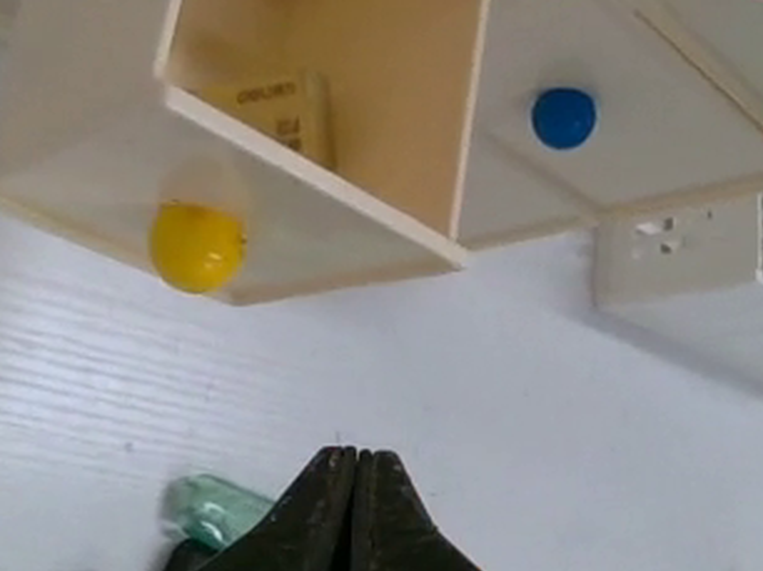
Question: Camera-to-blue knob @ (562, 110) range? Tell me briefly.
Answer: I'd estimate 28.5 cm.

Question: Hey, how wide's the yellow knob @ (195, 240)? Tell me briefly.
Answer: Looks like 1.8 cm.

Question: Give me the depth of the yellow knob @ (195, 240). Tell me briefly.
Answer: Estimated at 18.9 cm.

